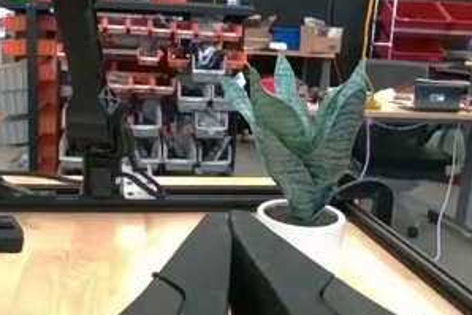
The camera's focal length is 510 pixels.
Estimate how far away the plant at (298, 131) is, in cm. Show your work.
Physical size ≈ 11.6 cm
Endpoints: (259, 153), (366, 94)
Size in pixels = √((366 - 259)² + (153 - 94)²) = 122 px
Distance = focal length · physical size / size in pixels = 510 · 11.6 / 122 = 48.5 cm
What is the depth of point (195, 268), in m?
0.077
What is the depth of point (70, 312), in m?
0.478
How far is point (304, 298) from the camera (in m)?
0.067
